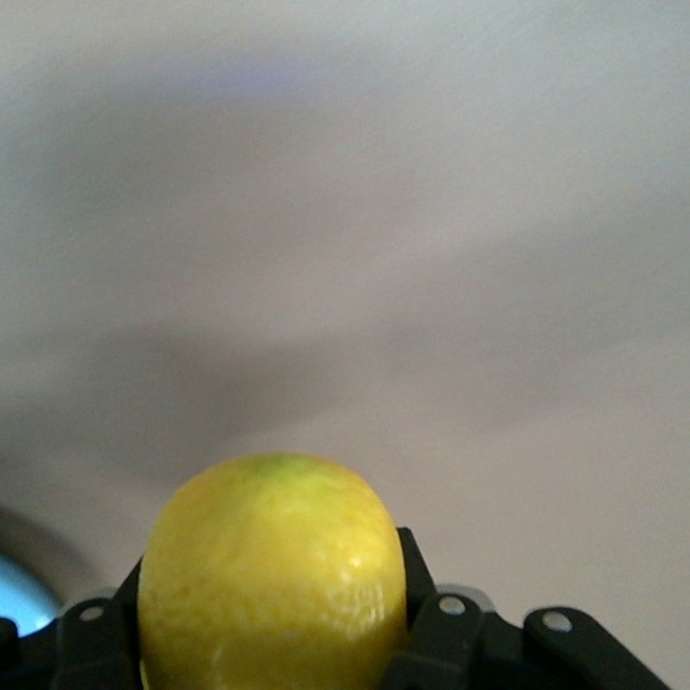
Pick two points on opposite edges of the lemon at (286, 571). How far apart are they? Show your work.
Physical size ≈ 5.7 cm
Edges: (141, 571), (403, 571)
Size in pixels = 403 − 141 = 262 px
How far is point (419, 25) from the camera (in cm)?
18.8
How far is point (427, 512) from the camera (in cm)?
29.5
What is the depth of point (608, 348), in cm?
24.8
